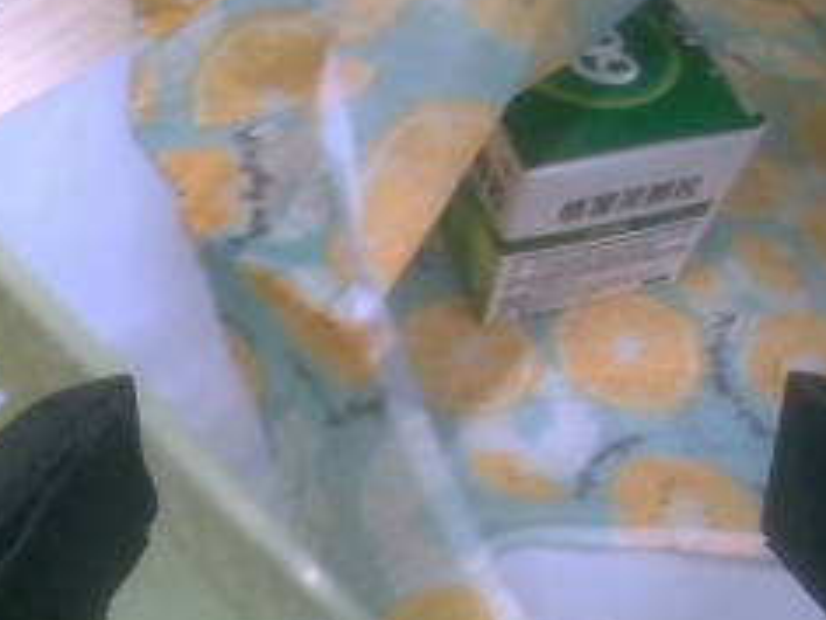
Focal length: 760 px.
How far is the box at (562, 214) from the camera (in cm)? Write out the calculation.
Real size ≈ 9.8 cm
Edge pixels: (471, 290), (727, 78)
Apparent size = √((727 − 471)² + (290 − 78)²) = 332 px
Depth = focal length × real size ÷ apparent size = 760 × 9.8 ÷ 332 = 22.4 cm
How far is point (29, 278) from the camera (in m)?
0.167
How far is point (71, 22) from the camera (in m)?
0.368
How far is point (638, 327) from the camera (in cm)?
26.1
